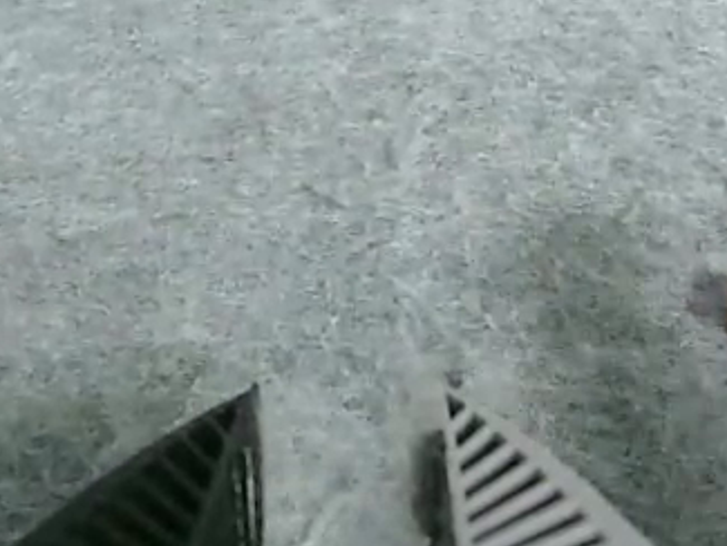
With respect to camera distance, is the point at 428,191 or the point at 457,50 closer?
the point at 428,191

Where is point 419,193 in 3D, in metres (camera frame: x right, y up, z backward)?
(0.016, 0.022, -0.281)

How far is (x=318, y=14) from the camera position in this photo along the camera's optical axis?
331 millimetres

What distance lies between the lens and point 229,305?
25.6 cm

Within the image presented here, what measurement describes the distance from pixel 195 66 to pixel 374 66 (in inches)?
2.22

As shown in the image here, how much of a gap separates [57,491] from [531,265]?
0.427 feet

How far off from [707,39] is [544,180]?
8.6 cm

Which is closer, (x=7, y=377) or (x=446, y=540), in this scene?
(x=446, y=540)

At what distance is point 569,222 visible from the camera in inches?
10.84

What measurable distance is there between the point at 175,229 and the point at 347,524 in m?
0.10

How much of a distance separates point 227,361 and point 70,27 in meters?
0.14

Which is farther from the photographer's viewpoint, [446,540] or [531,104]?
[531,104]

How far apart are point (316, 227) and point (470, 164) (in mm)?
50

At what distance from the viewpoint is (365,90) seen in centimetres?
30.8

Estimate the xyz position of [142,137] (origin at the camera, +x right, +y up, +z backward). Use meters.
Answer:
(-0.065, 0.040, -0.293)

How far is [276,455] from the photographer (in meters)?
0.23

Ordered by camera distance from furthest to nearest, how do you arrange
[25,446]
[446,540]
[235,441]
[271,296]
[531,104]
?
[531,104] → [271,296] → [25,446] → [235,441] → [446,540]

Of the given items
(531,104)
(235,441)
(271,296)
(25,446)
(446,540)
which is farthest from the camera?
(531,104)

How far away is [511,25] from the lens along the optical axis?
0.33 meters

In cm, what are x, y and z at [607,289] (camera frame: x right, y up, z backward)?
(6.2, -0.4, -26.2)

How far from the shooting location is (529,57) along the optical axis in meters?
0.32

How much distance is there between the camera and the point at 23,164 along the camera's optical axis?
0.29 m

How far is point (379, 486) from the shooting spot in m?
0.23
